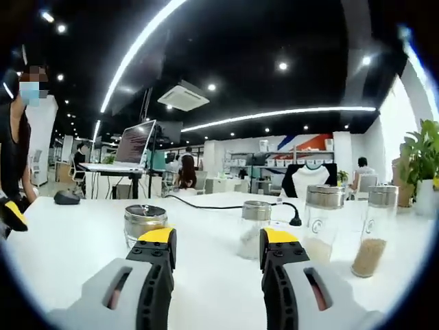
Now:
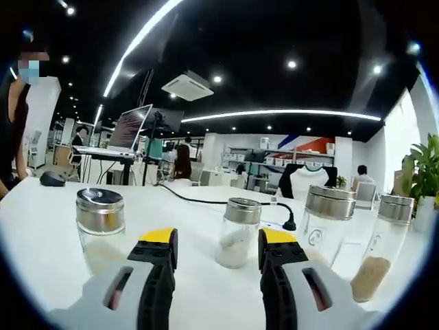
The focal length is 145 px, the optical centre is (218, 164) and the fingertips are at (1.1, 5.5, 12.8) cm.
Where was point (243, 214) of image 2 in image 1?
[258, 212]
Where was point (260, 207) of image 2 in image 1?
[270, 206]
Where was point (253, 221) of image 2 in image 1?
[265, 218]
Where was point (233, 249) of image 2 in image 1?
[252, 243]
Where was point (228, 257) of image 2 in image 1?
[248, 250]
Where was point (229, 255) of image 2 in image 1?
[249, 248]
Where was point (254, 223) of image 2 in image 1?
[266, 220]
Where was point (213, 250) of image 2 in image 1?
[231, 247]
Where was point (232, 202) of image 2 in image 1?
[248, 204]
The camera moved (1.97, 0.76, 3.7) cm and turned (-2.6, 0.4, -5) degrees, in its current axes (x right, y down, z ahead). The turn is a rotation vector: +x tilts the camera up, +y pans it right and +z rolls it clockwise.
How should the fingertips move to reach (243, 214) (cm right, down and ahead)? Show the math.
Match in image 1: (258, 212)
Lens distortion: small
With the camera's turn undone = (258, 212) rotated by (2.6, -0.4, 5) degrees = (252, 208)
Disparity in x = 252 - 243 = 9 px, too small to triangulate
Estimated depth ≈ 15.2 cm
Right of the camera ≈ 2.8 cm
Down from the camera ≈ 5.4 cm
From the fingertips = (right, down, depth) - fingertips = (2.8, 5.4, 15.2) - (1.1, 5.5, 12.8) = (1.7, -0.1, 2.4) cm
Is that point where the fingertips would close? no
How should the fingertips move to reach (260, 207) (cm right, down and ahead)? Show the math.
Match in image 1: (270, 206)
Lens distortion: small
With the camera's turn undone = (270, 206) rotated by (2.6, -0.4, 5) degrees = (265, 203)
Disparity in x = 265 - 260 = 5 px, too small to triangulate
Estimated depth ≈ 16.4 cm
Right of the camera ≈ 5.1 cm
Down from the camera ≈ 5.1 cm
From the fingertips = (right, down, depth) - fingertips = (5.1, 5.1, 16.4) - (1.1, 5.5, 12.8) = (4.0, -0.4, 3.6) cm
Is that point where the fingertips would close? no
